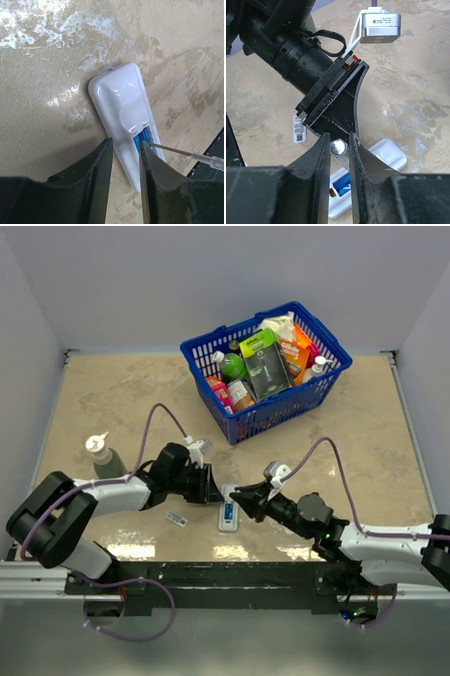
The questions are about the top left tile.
fingertip plane to the slim white remote at [123, 102]: 25 millimetres
